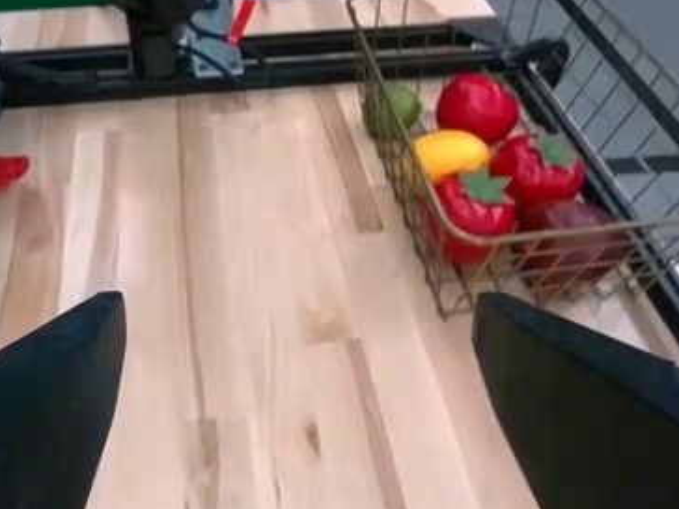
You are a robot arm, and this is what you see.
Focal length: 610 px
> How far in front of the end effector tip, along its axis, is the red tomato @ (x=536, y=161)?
~36.2 cm
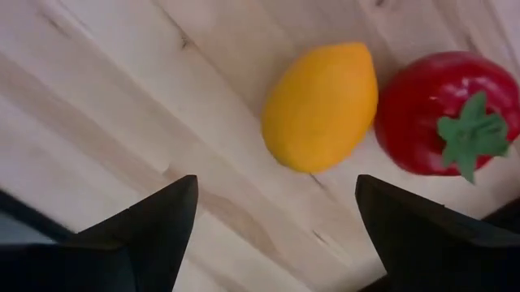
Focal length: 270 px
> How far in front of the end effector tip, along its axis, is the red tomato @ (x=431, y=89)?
~3.9 cm
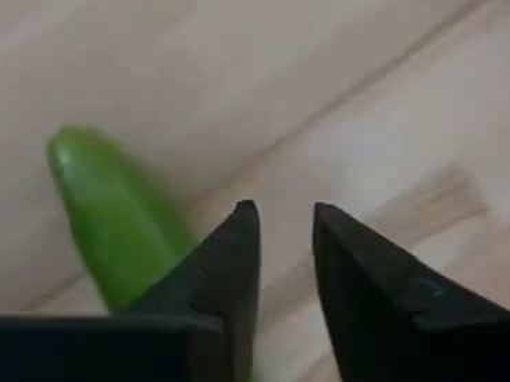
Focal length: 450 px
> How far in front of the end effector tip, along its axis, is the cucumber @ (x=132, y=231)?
~6.5 cm
